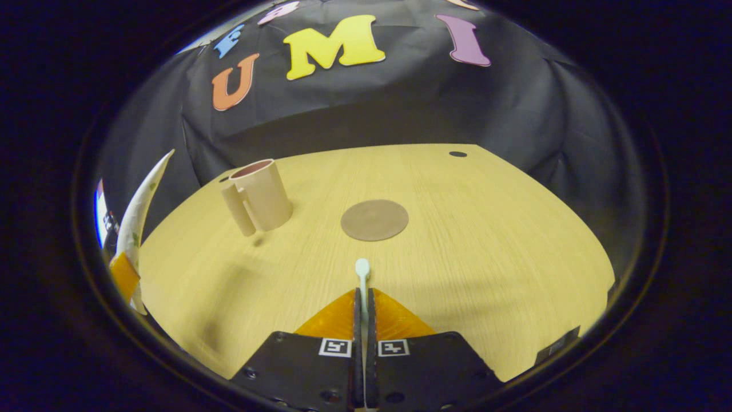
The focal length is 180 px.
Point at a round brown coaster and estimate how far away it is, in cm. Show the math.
Location: (374, 219)
Edges: (341, 225), (408, 215)
Size in pixels = √((408 - 341)² + (225 - 215)²) = 68 px
Physical size ≈ 9.7 cm
Distance from the camera = focal length · physical size / size in pixels = 180 · 9.7 / 68 = 25.7 cm
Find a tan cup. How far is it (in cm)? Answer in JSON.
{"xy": [253, 189], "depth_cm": 21.7}
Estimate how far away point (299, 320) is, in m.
0.133
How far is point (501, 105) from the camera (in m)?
0.399
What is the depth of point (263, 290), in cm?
16.3
